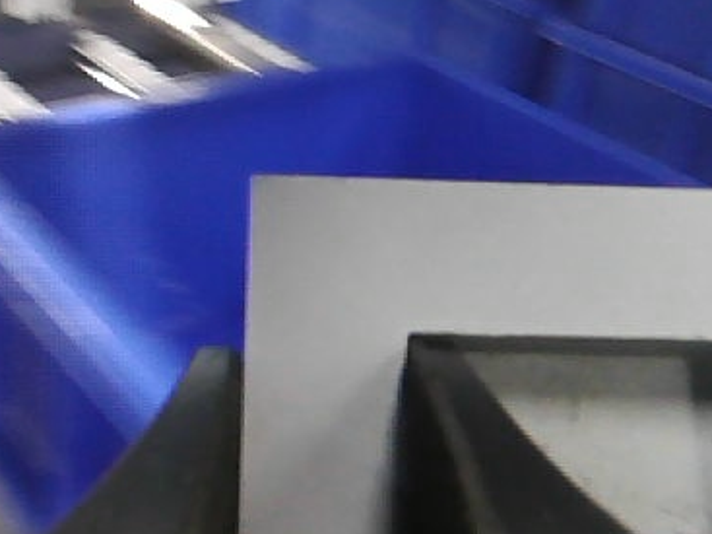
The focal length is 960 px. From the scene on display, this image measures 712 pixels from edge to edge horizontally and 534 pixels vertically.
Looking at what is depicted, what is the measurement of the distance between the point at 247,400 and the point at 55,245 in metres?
0.44

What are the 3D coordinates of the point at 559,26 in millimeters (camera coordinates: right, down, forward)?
(168, -198, 778)

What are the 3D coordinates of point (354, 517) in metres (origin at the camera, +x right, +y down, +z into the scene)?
(0.000, 0.029, 0.117)

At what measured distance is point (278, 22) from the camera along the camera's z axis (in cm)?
109.8

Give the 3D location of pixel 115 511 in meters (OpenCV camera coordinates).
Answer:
(-0.020, 0.020, 0.081)

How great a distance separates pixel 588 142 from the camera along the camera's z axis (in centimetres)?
58.9

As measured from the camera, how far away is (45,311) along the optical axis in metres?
0.39

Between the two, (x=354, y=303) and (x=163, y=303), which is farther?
(x=163, y=303)

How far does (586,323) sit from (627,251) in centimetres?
1.2

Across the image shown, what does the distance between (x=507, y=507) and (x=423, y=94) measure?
60.2 centimetres

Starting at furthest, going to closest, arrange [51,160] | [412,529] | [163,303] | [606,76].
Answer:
[606,76] > [163,303] > [51,160] > [412,529]

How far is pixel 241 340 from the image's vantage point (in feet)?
2.10

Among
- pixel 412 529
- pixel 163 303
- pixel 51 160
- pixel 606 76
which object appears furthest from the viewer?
pixel 606 76

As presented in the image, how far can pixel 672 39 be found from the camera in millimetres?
726

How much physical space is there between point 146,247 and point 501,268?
476 millimetres

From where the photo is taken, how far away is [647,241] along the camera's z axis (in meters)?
0.13

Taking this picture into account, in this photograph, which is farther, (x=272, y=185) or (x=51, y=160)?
(x=51, y=160)

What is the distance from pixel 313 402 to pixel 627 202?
5.1 centimetres

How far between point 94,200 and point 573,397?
1.457 feet

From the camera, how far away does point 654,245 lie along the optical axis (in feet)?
0.43

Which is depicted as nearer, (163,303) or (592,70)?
(163,303)

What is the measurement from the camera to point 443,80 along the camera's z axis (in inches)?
25.74

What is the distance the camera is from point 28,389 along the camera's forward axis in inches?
18.39
